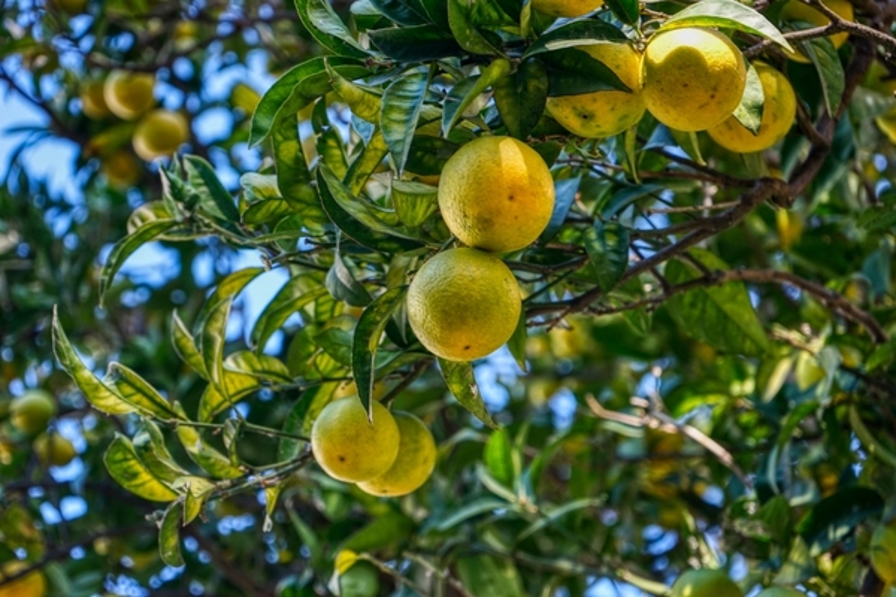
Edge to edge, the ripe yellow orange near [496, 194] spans 2.9 inches.
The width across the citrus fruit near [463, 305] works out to 2.9 inches.
